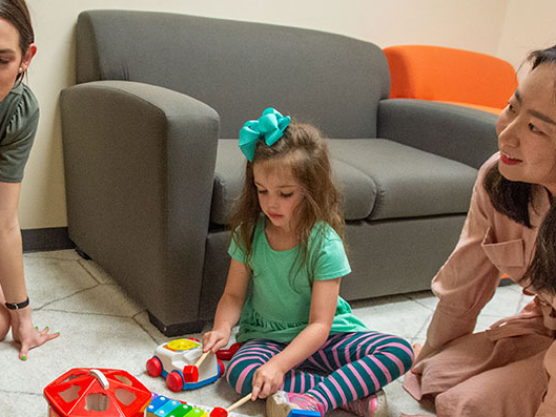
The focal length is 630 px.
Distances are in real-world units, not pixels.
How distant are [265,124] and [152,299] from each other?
1.81 ft

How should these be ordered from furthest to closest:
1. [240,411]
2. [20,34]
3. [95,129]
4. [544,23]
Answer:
[544,23]
[95,129]
[240,411]
[20,34]

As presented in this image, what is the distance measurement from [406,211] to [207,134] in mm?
657

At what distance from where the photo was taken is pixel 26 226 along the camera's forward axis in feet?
6.46

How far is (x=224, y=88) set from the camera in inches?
80.1

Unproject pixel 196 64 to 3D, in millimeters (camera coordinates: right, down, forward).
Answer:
(-258, -448, 1972)

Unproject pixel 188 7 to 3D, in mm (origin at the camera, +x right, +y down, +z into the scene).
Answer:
(-304, -677, 2134)

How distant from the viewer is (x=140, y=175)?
1.53 meters

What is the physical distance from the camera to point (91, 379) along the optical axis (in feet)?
3.49

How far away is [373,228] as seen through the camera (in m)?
1.78

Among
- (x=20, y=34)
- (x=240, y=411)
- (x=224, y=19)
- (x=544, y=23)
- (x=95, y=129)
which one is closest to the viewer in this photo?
(x=20, y=34)

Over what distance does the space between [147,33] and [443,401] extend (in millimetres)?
1280

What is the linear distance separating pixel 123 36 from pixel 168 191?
2.16 feet

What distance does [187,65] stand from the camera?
1957 mm

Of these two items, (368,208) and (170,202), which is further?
(368,208)

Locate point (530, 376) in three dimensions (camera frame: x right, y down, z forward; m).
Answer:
(0.47, 0.32, 1.34)

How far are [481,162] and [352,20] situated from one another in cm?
85

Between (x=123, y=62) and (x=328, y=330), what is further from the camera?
(x=123, y=62)

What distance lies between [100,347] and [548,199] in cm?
98

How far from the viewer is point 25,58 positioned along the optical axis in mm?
1150

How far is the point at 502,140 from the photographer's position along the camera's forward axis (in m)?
1.20

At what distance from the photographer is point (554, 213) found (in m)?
1.16

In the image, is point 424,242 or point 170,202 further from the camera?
point 424,242
